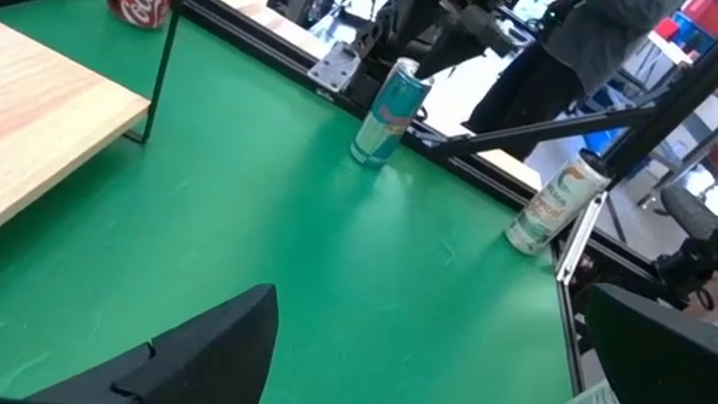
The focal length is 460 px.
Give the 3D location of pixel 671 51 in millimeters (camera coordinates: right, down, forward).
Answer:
(2379, -1143, 3371)

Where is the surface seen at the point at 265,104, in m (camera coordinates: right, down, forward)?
(-0.122, -0.127, 0.623)

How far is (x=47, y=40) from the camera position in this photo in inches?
20.25

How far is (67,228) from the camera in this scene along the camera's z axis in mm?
354

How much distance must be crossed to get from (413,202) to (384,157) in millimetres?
71

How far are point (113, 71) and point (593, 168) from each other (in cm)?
56.2

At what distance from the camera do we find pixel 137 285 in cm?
34.5

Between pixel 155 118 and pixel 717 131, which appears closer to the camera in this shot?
pixel 155 118

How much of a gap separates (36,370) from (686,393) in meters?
0.323

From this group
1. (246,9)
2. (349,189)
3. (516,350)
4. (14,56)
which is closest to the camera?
(14,56)

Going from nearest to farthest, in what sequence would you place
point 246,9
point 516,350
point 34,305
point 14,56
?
point 34,305
point 14,56
point 516,350
point 246,9

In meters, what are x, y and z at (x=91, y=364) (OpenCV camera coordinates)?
(-0.165, 0.101, 0.290)

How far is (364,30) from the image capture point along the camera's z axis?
65.7cm

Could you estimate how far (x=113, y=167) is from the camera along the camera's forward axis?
42.2cm

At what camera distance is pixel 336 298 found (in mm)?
423

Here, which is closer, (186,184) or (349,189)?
(186,184)

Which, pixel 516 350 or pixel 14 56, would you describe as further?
pixel 516 350

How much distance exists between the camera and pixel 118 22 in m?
0.613

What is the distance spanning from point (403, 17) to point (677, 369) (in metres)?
0.561

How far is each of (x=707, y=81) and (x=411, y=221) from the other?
1.311 ft

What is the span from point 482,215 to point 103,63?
51.3 cm

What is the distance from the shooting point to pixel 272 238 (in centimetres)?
44.3

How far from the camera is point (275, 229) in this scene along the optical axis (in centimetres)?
45.6
